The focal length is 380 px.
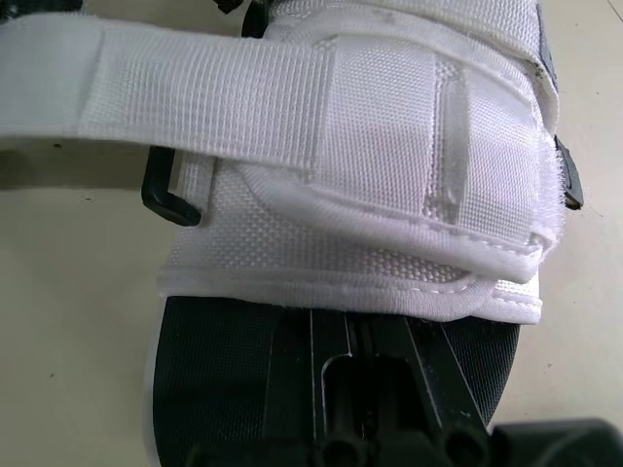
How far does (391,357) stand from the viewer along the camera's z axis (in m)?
0.06

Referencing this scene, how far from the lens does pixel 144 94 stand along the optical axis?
0.231 ft

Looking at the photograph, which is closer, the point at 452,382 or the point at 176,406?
the point at 452,382

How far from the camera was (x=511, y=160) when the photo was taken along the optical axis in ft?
0.25

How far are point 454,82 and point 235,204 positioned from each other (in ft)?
0.16

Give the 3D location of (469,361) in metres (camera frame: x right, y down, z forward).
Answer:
(0.036, 0.030, 0.088)

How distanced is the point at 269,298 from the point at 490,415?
63mm

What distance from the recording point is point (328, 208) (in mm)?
65

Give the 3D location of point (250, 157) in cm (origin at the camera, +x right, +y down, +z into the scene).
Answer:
(-1.1, -1.4, 6.7)

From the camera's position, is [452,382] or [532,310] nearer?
[452,382]

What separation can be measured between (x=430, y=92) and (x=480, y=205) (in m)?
0.02

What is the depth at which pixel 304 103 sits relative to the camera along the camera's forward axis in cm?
6.7

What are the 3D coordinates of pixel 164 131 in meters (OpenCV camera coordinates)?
(-0.028, -0.019, 0.070)

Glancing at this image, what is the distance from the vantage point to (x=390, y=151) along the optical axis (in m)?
0.07

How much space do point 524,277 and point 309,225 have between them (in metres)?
0.04

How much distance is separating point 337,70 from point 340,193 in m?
0.02

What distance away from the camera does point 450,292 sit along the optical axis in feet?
0.24

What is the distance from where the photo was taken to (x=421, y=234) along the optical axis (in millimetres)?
67

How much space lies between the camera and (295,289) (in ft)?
0.23
